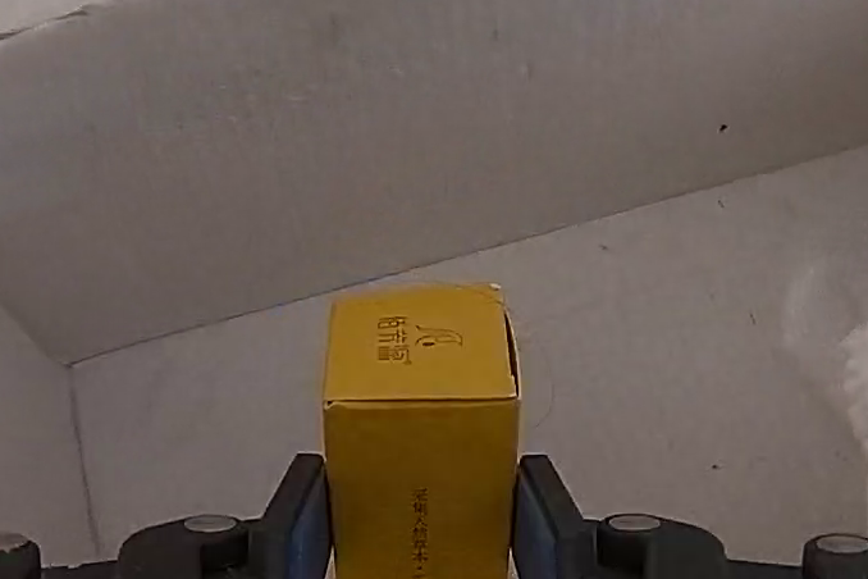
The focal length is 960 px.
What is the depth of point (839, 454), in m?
0.216
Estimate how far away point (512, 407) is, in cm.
13.2
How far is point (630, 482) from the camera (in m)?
0.218
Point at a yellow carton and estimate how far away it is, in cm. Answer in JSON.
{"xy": [419, 369], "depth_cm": 13.8}
